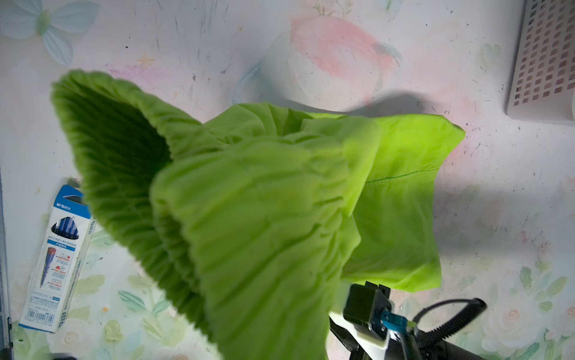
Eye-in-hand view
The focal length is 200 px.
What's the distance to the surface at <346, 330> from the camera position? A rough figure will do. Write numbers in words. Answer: Eight inches.
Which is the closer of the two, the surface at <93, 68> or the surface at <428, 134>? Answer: The surface at <93, 68>.
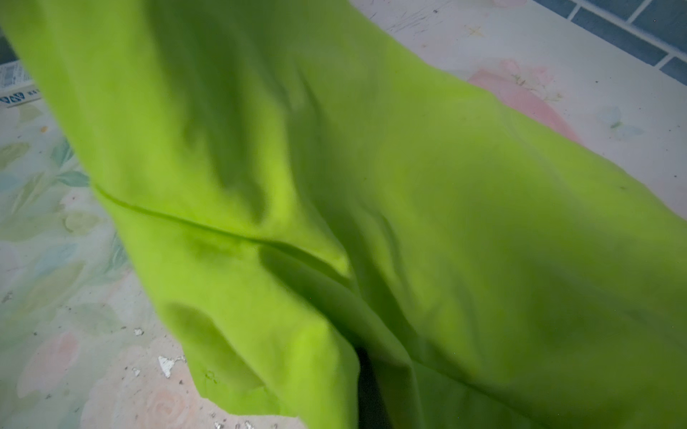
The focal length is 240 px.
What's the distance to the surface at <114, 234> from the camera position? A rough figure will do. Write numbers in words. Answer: Eight inches.
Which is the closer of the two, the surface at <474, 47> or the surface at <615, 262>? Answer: The surface at <615, 262>.
